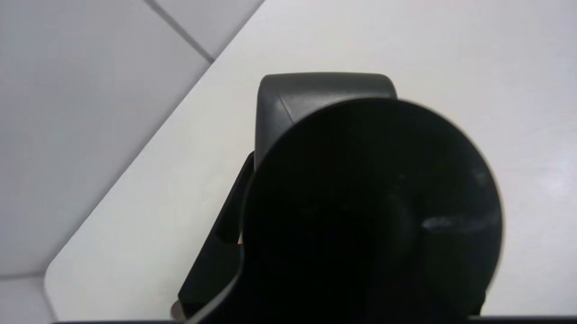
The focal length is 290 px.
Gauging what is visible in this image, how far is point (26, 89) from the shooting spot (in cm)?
27.6

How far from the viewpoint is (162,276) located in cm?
35.3

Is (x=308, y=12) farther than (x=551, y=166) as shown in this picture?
Yes

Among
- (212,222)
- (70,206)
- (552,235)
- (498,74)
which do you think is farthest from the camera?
(70,206)

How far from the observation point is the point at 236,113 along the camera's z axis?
0.378m

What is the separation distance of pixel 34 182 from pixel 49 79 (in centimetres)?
13.4

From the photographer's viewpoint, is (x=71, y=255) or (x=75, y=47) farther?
(x=71, y=255)

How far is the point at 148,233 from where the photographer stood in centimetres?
37.6

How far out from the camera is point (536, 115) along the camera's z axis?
0.851ft

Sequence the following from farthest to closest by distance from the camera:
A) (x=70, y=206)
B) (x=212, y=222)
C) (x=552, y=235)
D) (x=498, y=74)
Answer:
(x=70, y=206) → (x=212, y=222) → (x=498, y=74) → (x=552, y=235)

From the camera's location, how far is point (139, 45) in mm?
326

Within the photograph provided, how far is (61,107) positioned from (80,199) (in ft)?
0.486

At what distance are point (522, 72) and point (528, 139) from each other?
0.067m

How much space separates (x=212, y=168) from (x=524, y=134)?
0.330 meters

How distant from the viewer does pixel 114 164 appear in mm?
402

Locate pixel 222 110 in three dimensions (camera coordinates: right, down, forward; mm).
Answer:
(-87, -72, 387)

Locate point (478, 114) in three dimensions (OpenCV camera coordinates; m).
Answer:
(0.184, -0.047, 0.277)

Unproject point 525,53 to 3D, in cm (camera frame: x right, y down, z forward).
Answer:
(22.8, -10.6, 27.6)

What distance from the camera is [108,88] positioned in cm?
33.1

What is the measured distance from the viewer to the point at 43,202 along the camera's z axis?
0.362 m

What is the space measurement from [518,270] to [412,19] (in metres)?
0.271

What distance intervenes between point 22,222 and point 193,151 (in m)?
0.227

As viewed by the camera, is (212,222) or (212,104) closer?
(212,222)
